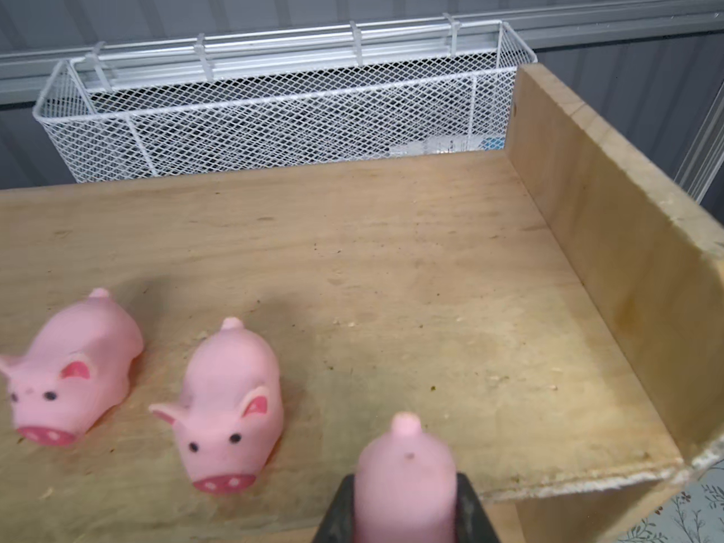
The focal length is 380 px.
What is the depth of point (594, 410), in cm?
13.3
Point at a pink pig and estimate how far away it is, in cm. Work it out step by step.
Pixel: (70, 377)
Edge pixels: (45, 323), (99, 417)
Span in the image = √((99 - 45)² + (417 - 323)²) = 108 px
True span ≈ 3.6 cm
Depth = focal length × true span / span in the image = 380 × 3.6 / 108 = 12.7 cm
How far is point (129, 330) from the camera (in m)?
0.143
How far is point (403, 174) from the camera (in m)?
0.242
